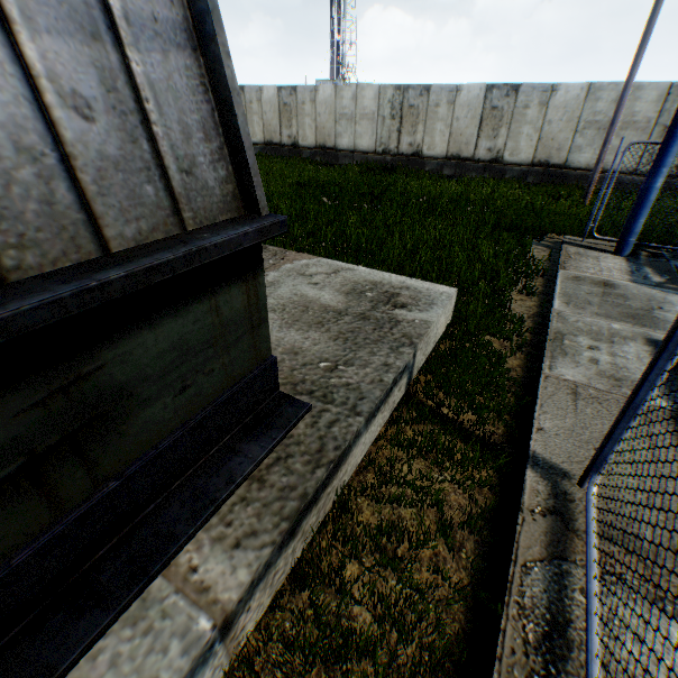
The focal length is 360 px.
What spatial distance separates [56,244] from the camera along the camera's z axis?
143cm

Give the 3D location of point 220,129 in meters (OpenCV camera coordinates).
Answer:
(-0.68, -1.20, 2.03)

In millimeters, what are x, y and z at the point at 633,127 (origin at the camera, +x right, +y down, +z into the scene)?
(10948, -7871, 13368)

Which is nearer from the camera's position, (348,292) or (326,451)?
(326,451)

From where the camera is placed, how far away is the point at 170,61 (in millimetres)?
1744

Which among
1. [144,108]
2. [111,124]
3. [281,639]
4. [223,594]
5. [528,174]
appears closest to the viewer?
[111,124]

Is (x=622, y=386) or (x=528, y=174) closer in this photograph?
(x=622, y=386)

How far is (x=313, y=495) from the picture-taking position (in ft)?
7.83

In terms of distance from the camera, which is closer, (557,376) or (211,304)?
(211,304)

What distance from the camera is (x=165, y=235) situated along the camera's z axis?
181cm

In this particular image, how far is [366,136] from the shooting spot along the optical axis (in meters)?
18.2

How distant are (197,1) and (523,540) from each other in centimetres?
386

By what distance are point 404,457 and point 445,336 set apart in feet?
7.33

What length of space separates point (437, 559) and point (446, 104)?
60.3 ft

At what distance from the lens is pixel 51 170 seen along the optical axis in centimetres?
139

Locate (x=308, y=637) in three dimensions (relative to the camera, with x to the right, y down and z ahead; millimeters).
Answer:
(-177, 1702, 2078)

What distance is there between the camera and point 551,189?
47.8ft

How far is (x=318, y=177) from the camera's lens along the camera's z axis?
15.0 meters

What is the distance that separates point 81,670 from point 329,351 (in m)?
2.68

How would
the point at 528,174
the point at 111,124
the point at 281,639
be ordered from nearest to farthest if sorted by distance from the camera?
the point at 111,124, the point at 281,639, the point at 528,174

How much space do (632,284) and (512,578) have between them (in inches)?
254

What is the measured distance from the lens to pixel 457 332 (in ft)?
16.5

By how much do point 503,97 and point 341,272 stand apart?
14648 mm
